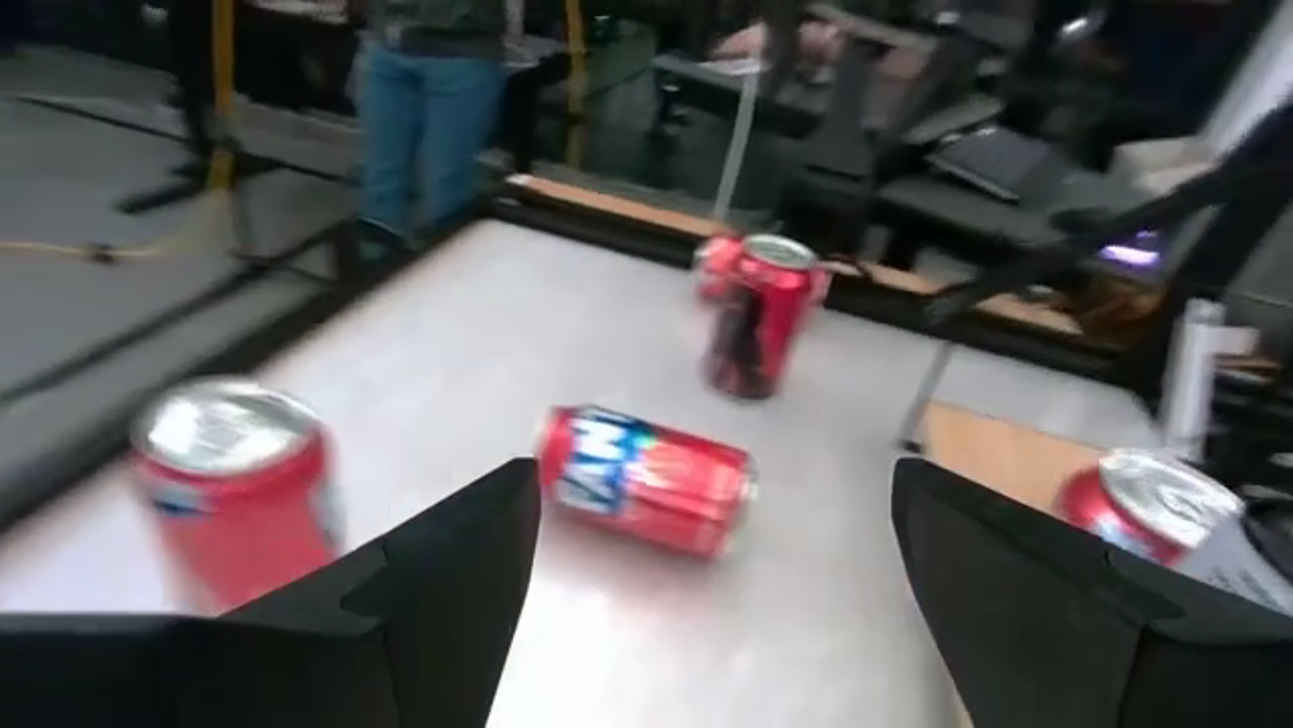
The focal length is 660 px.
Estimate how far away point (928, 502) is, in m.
0.09
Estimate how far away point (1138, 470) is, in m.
0.24
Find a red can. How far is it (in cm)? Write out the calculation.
Location: (770, 294)
Opposite edges: (736, 396), (789, 238)
Size in pixels = √((789 - 736)² + (396 - 238)²) = 167 px
Actual size ≈ 12.7 cm
Distance = focal length × actual size / size in pixels = 660 × 12.7 / 167 = 50.2 cm
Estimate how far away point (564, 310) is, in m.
0.60
